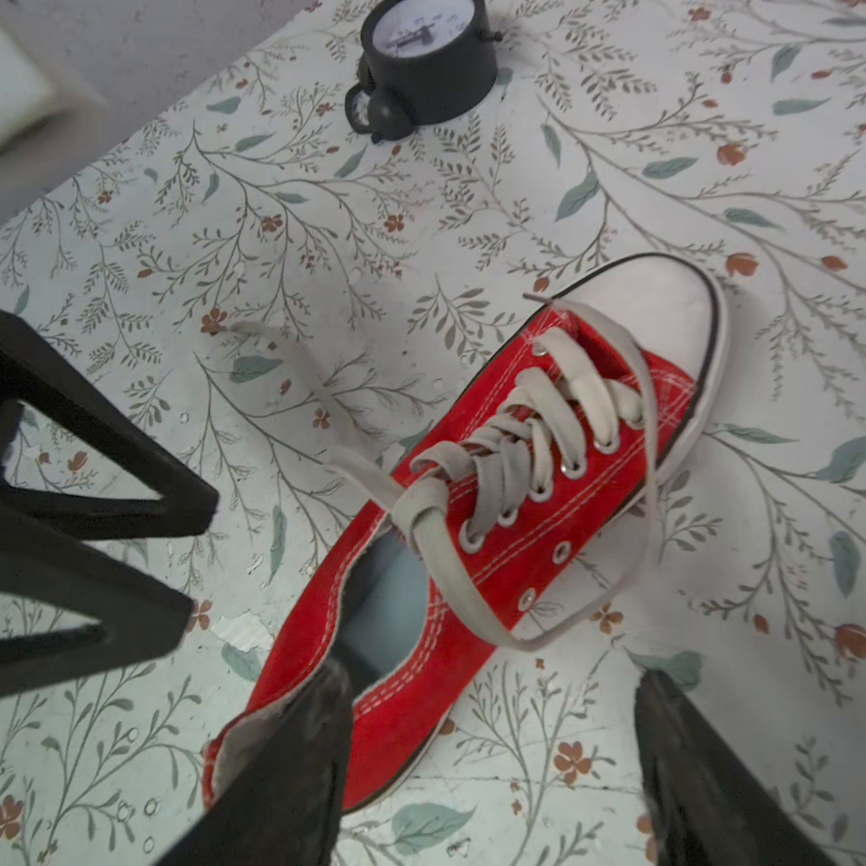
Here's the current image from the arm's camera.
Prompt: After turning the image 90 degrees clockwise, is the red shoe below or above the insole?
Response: below

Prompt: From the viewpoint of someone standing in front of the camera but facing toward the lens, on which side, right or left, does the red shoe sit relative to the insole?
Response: left

